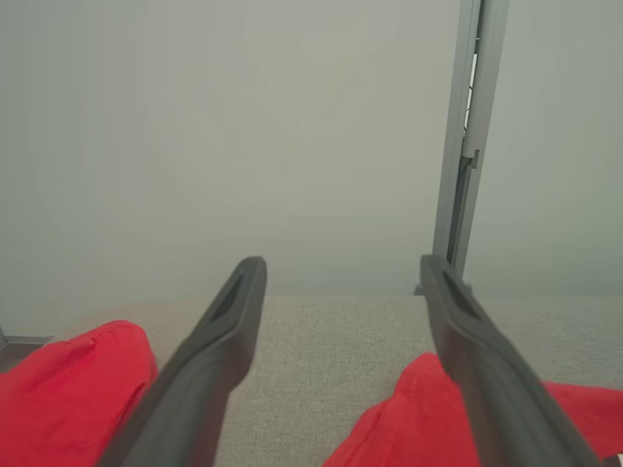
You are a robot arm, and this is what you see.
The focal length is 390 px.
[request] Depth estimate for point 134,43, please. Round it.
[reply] The camera sees point 134,43 at a depth of 26 inches.
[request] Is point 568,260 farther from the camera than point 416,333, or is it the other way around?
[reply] Of point 568,260 and point 416,333, the one with the larger depth is point 568,260.
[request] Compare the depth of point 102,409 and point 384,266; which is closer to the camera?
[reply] Of point 102,409 and point 384,266, the shallower in depth is point 102,409.
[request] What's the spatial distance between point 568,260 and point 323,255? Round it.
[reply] Measured point to point, point 568,260 and point 323,255 are 20 inches apart.
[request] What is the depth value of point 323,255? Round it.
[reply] Point 323,255 appears at a camera distance of 31 inches.
